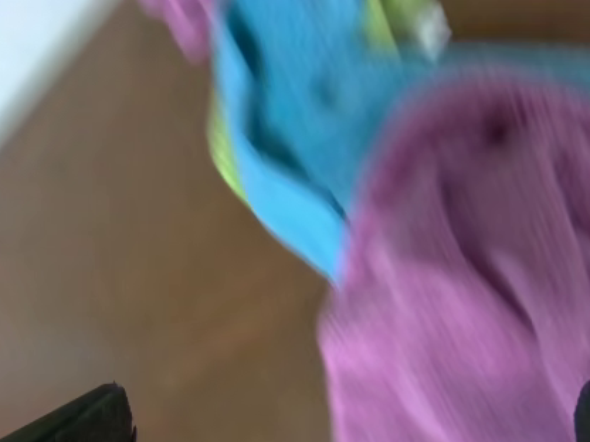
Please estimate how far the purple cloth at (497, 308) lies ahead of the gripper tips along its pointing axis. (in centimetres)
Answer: 7.6 cm
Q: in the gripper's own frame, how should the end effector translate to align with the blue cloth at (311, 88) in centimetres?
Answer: left by 1.8 cm, up by 4.9 cm
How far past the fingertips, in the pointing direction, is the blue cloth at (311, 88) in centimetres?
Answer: 17.0 cm
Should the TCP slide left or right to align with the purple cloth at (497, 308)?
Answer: right
